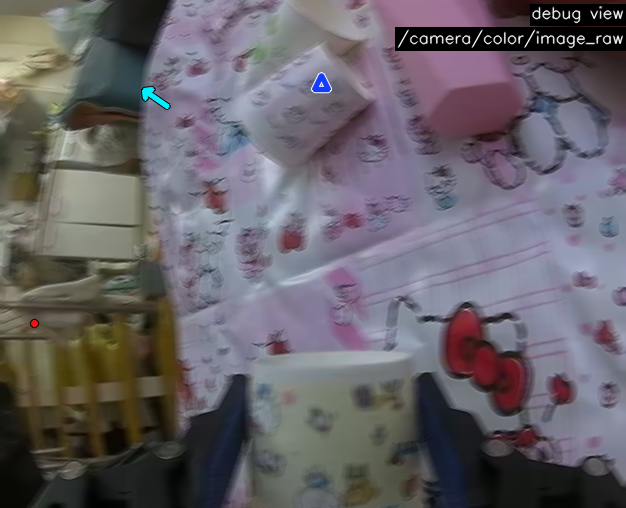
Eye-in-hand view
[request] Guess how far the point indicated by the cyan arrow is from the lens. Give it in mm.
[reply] 464
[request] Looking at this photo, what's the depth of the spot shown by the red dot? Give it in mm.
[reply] 1131
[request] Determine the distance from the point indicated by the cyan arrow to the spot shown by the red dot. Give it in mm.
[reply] 1258
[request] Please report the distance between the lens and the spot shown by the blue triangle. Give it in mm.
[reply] 194
